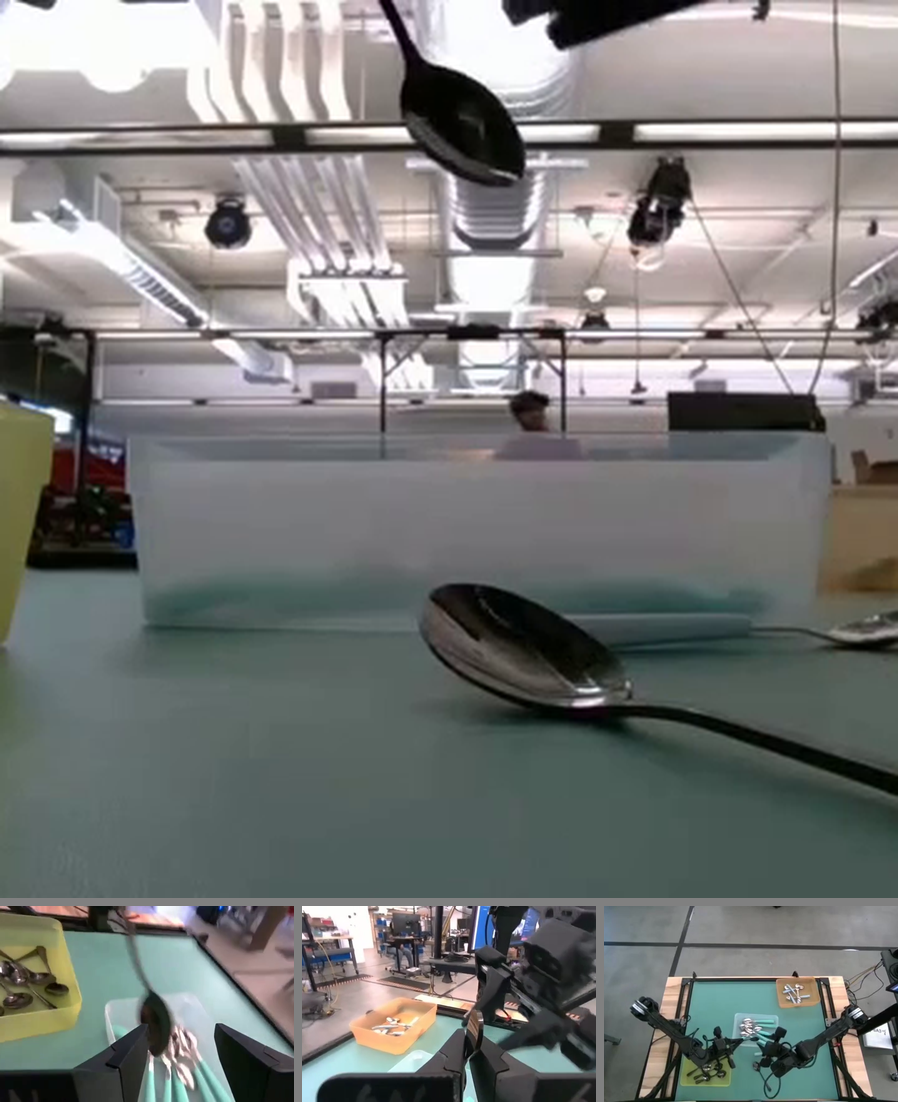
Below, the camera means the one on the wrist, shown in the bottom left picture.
the yellow-green tray at x=28, y=1023 left or right of hand	Left.
jaw tips to the yellow-green tray at x=28, y=1023 forward along the gripper's axis	4.9in.
